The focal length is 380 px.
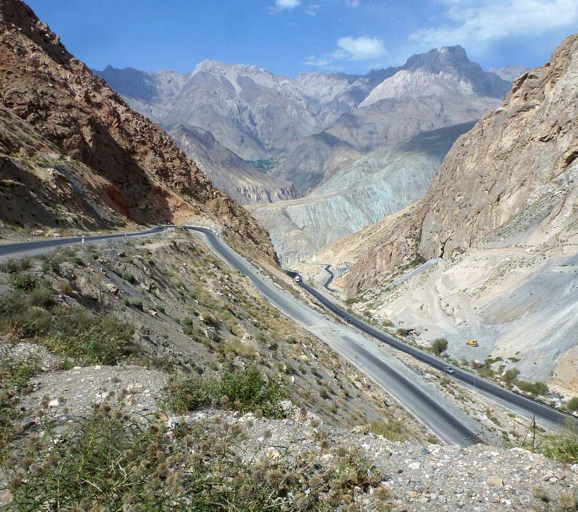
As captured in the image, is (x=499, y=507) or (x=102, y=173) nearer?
(x=499, y=507)

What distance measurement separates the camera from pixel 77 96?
140 feet

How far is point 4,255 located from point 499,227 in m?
48.8

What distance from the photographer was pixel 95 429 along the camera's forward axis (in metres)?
4.73

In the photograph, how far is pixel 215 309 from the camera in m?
18.3

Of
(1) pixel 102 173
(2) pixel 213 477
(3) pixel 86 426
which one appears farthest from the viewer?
(1) pixel 102 173

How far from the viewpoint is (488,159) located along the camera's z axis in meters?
53.3

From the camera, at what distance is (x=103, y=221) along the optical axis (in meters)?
29.3

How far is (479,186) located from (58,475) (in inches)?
2295

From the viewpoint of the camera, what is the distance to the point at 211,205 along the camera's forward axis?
51188 millimetres

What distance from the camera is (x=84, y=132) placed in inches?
1430

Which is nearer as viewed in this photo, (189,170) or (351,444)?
(351,444)

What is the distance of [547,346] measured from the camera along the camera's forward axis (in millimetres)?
27328

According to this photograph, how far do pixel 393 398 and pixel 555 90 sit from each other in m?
48.1

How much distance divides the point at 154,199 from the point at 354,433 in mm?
39699

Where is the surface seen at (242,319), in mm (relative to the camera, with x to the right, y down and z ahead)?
(-2294, 3137, 18609)

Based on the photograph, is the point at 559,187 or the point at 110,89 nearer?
the point at 559,187

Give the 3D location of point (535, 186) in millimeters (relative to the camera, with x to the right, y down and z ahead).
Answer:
(29577, -8368, 45188)

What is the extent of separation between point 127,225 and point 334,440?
31.0 metres

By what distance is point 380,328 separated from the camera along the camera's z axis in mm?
41500

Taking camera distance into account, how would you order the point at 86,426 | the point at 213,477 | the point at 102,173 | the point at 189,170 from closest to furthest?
the point at 213,477 → the point at 86,426 → the point at 102,173 → the point at 189,170

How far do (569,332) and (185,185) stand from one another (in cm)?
4220

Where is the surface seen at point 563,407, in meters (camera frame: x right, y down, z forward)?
(16.29, 9.00, 22.36)
